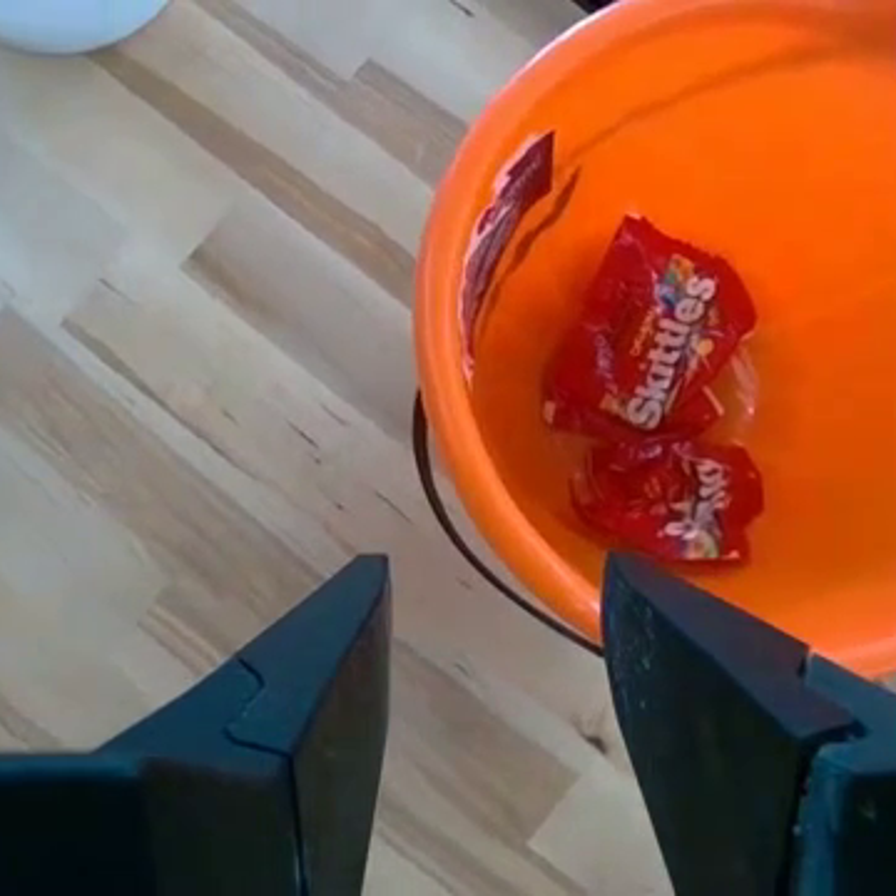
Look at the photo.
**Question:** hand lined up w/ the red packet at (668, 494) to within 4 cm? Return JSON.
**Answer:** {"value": false}

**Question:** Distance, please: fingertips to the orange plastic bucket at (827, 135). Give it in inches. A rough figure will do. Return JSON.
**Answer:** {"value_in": 7}

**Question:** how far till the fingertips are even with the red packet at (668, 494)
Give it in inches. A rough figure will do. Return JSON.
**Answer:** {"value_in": 6}

